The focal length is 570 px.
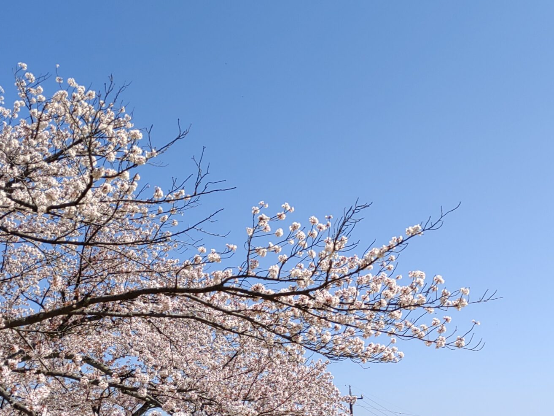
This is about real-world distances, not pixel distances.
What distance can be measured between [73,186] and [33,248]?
9.52 ft

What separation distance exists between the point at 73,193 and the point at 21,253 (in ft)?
13.0

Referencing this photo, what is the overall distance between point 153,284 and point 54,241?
2.47 metres

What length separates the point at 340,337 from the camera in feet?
22.7

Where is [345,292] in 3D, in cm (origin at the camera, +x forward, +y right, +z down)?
(655, 77, 98)

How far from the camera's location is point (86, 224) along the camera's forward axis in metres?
6.69

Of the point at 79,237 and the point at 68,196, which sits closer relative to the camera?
the point at 68,196

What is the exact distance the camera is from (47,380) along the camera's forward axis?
724 cm

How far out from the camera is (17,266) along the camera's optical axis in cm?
936

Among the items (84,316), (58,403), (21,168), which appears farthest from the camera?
(58,403)

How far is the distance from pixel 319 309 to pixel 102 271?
11.5 ft

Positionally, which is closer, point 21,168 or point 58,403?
point 21,168

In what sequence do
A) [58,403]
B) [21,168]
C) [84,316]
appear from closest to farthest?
[21,168] < [84,316] < [58,403]

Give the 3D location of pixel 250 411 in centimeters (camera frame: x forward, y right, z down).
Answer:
(892, -43, 331)

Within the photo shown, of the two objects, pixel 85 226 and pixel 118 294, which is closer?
pixel 118 294

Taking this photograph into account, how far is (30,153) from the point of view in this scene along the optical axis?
20.1 feet

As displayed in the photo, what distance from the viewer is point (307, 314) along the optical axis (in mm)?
6625

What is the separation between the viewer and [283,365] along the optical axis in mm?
11273

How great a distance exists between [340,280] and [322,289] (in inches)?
8.5

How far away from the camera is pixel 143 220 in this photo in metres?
7.68

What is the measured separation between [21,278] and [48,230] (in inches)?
53.3

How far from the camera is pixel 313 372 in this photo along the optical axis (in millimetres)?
13495

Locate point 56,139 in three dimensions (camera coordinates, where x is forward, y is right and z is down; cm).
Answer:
(707, -279, -85)
